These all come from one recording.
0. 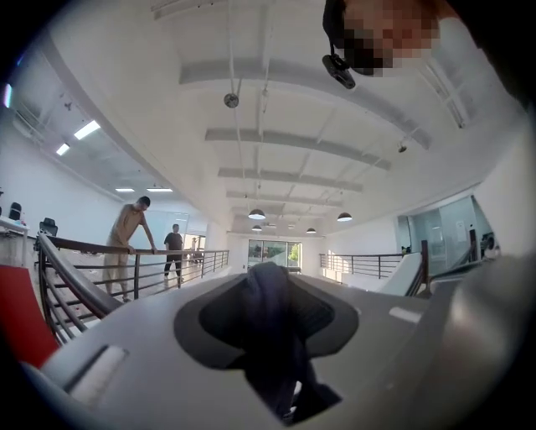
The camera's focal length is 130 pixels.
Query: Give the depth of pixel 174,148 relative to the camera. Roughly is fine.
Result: 1.7 metres
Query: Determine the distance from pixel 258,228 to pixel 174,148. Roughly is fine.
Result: 4.7 metres
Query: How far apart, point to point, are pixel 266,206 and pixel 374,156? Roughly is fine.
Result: 4.7 metres
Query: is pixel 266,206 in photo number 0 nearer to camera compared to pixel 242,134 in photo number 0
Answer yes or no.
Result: No
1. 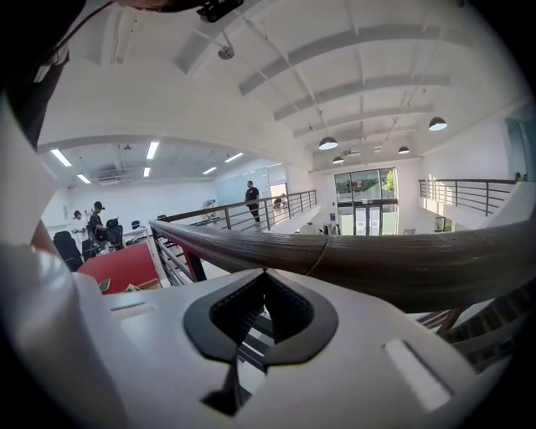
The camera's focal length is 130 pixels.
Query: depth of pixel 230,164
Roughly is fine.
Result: 6.3 metres
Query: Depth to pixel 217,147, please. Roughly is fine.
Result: 2.1 metres
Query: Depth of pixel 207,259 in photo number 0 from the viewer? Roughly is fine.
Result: 4.0 metres
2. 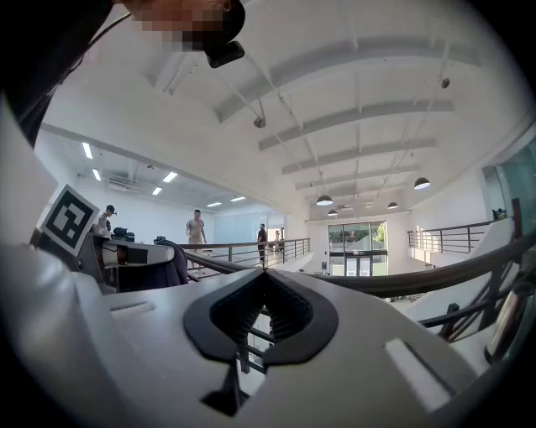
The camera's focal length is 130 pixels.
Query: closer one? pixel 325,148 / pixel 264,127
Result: Pixel 264,127
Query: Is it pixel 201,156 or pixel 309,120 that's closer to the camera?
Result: Pixel 201,156
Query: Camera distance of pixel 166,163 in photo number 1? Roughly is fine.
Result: 4.7 metres
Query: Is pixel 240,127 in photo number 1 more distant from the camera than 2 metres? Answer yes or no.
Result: Yes
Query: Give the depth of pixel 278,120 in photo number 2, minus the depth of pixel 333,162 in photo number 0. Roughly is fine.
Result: -0.8 metres
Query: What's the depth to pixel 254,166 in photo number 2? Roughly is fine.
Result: 3.2 metres
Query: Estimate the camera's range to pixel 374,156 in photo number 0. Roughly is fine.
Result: 2.7 metres
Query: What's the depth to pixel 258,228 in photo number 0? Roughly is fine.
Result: 5.9 metres
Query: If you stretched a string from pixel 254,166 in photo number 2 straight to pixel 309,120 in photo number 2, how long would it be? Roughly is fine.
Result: 1.7 metres
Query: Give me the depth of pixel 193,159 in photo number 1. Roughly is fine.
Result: 5.4 metres
